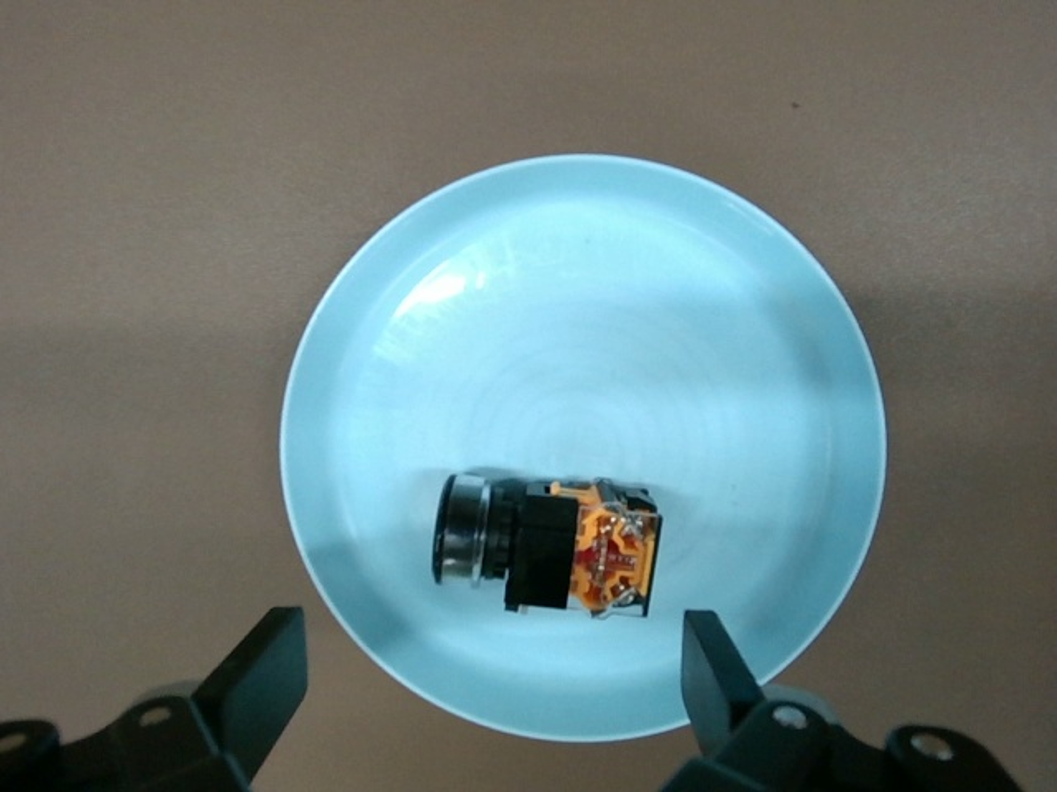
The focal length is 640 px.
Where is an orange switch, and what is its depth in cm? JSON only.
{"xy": [554, 548], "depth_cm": 18.9}
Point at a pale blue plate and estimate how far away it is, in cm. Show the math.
Pixel: (578, 215)
Edge pixels: (318, 586), (848, 306)
Span in the image = sqrt((848 - 318)**2 + (586 - 306)**2) = 599 px
True span ~ 18.5 cm
Distance = focal length * true span / span in the image = 640 * 18.5 / 599 = 19.8 cm
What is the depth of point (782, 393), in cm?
20.4
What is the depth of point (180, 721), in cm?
10.5
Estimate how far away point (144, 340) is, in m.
0.219
